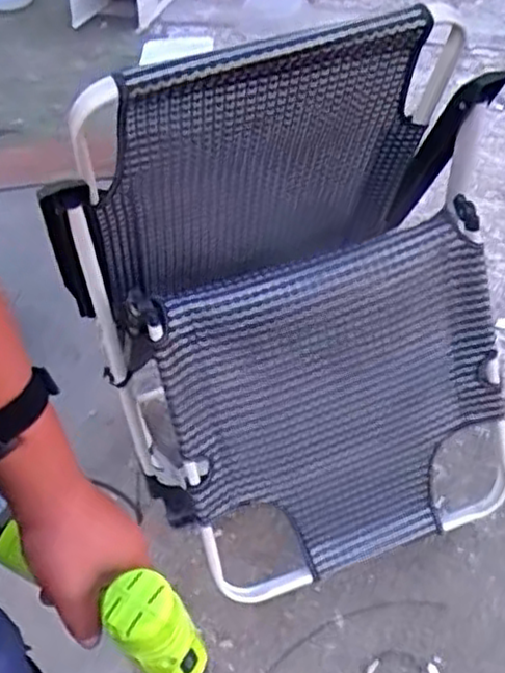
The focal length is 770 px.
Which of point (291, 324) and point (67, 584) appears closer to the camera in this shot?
point (67, 584)

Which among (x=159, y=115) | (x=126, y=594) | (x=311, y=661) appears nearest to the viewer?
(x=126, y=594)

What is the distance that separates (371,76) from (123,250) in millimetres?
480

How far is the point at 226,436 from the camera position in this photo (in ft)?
3.840

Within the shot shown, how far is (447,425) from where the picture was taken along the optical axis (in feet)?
4.273

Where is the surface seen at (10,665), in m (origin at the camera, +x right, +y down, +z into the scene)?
(-0.163, 0.222, 0.511)

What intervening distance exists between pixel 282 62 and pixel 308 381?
471mm

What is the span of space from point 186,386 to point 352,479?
1.122 feet

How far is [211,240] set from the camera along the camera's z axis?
140.8 cm

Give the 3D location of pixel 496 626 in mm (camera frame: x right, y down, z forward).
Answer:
(407, 485, 1287)

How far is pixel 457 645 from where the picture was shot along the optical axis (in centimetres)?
127.1

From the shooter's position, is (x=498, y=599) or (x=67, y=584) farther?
(x=498, y=599)

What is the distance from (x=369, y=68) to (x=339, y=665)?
96.6 centimetres

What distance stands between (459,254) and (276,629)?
2.354 feet

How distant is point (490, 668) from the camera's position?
123.3cm

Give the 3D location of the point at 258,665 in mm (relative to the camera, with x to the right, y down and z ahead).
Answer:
(10, 560, 1300)

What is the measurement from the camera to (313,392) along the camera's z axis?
3.995 ft

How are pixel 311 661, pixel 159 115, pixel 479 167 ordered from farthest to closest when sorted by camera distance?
pixel 479 167, pixel 311 661, pixel 159 115

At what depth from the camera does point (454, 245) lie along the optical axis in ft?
4.061

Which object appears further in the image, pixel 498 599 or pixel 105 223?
pixel 498 599

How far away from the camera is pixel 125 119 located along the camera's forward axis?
3.265 feet

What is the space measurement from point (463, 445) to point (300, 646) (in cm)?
54.0

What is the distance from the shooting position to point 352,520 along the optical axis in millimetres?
1274
